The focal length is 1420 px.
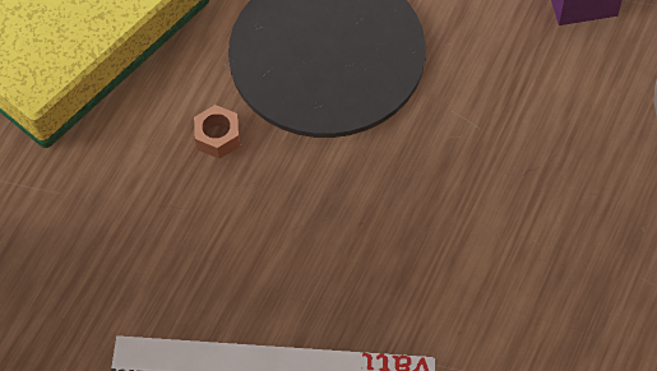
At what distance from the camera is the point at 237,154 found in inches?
24.87

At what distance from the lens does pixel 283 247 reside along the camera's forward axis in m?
0.609

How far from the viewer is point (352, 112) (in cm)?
63.6

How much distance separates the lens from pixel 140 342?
58.0cm

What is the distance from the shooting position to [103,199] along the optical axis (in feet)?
2.043

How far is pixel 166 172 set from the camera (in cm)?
62.8

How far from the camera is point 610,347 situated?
23.00 inches

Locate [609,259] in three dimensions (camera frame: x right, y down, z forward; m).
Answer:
(0.119, 0.031, 0.603)

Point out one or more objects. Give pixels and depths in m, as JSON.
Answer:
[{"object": "coaster", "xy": [327, 52], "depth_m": 0.651}, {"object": "nut", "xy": [217, 120], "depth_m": 0.635}, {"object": "sponge", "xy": [72, 22], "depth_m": 0.634}]

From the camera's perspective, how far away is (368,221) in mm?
614
